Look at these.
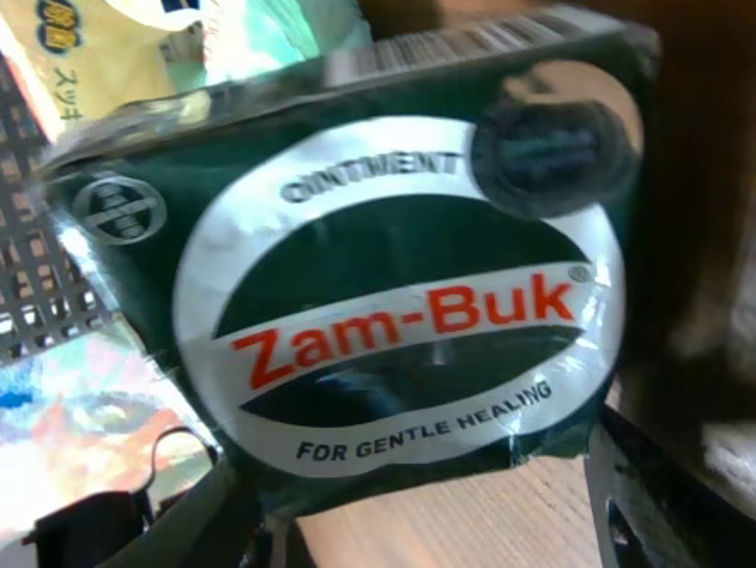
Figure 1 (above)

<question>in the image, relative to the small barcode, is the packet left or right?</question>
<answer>left</answer>
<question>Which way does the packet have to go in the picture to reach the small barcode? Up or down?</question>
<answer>up</answer>
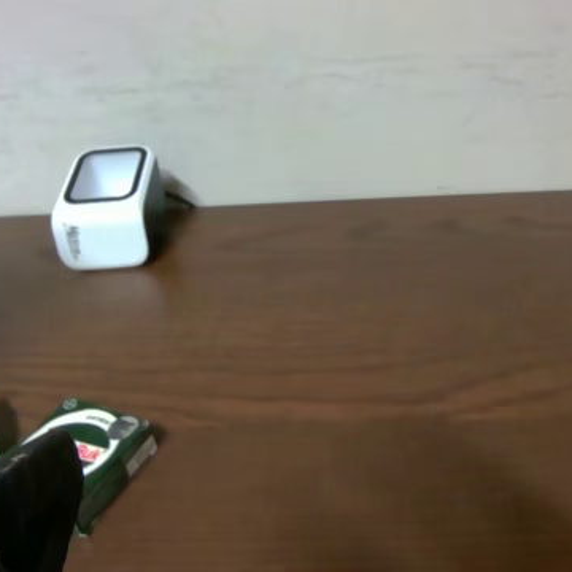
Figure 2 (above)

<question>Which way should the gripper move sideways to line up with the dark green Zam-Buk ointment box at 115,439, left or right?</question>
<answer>left</answer>
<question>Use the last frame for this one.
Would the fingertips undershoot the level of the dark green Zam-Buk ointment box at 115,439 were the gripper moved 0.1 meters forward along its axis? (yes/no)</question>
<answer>yes</answer>
